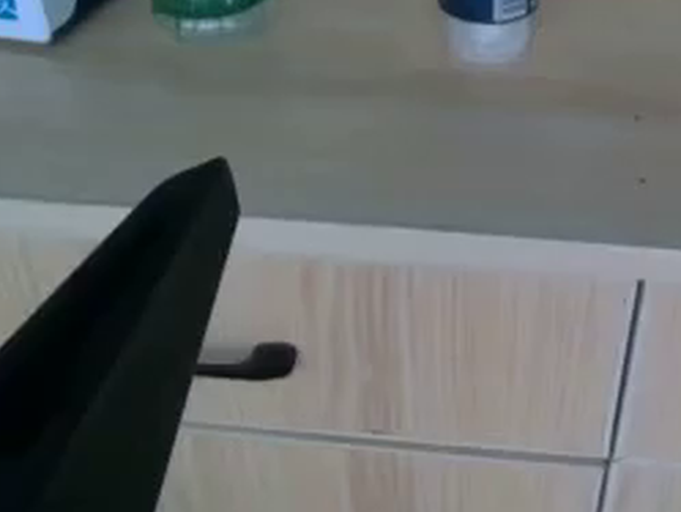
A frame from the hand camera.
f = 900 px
Give the depth of the spot at pixel (499, 39) relative to the camera. 18.6 in
How far does the drawer fronts at (417, 425) lie from the point of view of this shot? 17.7 in
What's the z-distance of the spot at pixel (370, 256) from the camera? 15.5 in
does the spot at pixel (274, 346) exceed 9.1 in in distance from the camera
Reply YES or NO. YES
which one is more distant the spot at pixel (605, 245) or the spot at pixel (149, 143) the spot at pixel (149, 143)
Give the depth of the spot at pixel (1, 69) relative to the camera. 20.8 in
Estimate how far from the lens the spot at pixel (296, 64) is. 20.0 in
